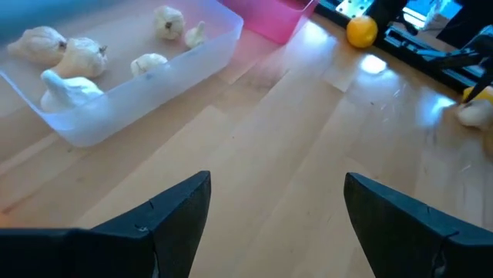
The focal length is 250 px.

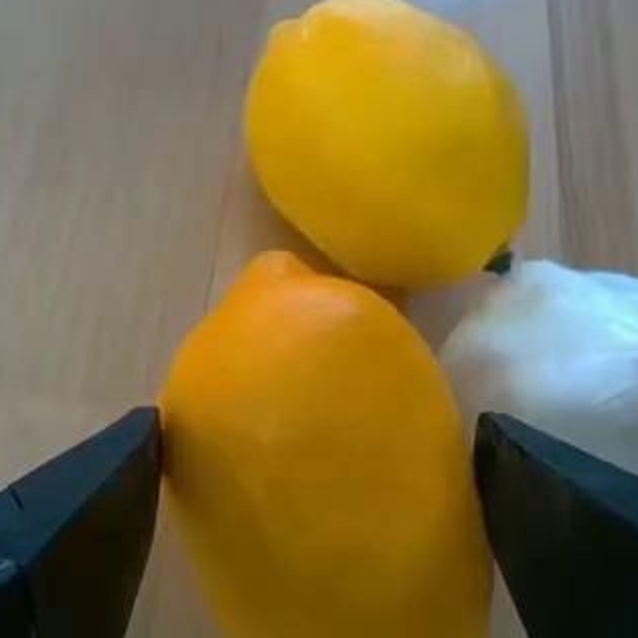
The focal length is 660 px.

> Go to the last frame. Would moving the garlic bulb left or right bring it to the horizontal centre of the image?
left
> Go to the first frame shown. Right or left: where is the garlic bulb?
left
